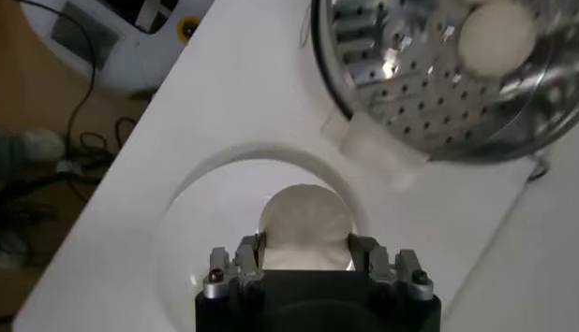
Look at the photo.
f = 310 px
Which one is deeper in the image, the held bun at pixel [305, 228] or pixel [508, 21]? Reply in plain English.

It's pixel [508, 21].

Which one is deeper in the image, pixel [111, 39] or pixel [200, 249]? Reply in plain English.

It's pixel [111, 39].

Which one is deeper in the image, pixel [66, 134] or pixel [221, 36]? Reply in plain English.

It's pixel [66, 134].

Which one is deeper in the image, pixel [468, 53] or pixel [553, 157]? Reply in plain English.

It's pixel [553, 157].

